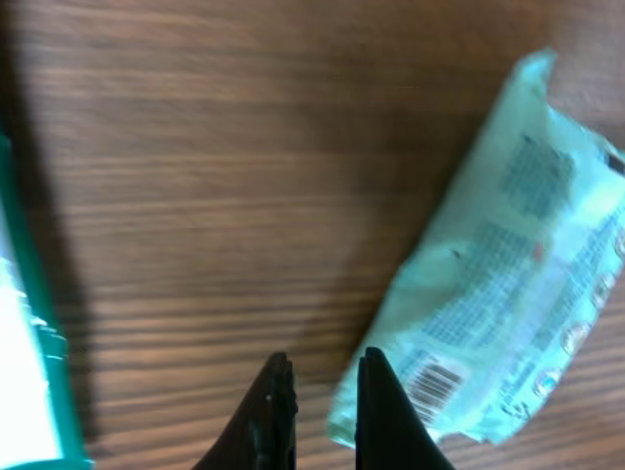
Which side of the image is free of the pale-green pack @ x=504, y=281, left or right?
Left.
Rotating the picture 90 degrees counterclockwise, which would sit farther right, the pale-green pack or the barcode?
The barcode.
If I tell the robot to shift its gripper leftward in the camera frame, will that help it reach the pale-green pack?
No.
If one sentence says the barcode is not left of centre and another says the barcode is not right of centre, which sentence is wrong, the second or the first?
The second.
